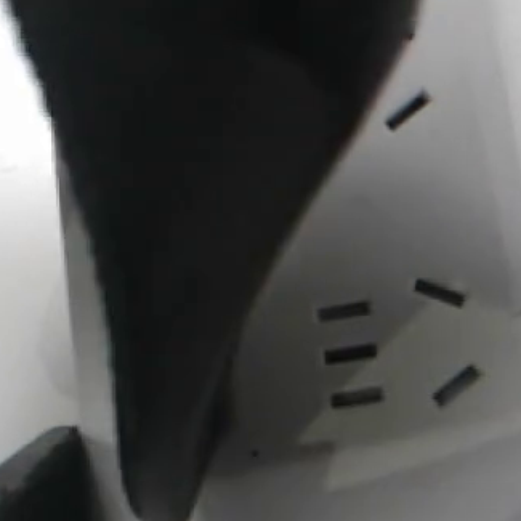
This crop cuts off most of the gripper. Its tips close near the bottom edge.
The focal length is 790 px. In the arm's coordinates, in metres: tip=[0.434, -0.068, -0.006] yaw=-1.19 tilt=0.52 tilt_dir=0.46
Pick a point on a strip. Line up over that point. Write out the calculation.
Strip: pixel (457, 385)
Where the gripper would land: (333, 516)
Error right in the image ≈ 0.017 m
Error up in the image ≈ 0.019 m
Image right, in the arm's axes = (cos(yaw), sin(yaw)) = (cos(-1.19), sin(-1.19)) = (0.372, -0.928)
Image up, in the arm's axes = (-sin(yaw), cos(yaw)) = (0.928, 0.372)
Move = error right * image right + error up * image up = 0.017 * (0.372, -0.928) + 0.019 * (0.928, 0.372) = (0.024, -0.009) m
Target = tip + move = (0.434, -0.068) + (0.024, -0.009) = (0.458, -0.077) m
Distance to move = sqrt(0.024^2 + (-0.009)^2) = 0.026 m
Lined up before the move (within 0.02 m)? 0.026 >= 0.02, so no
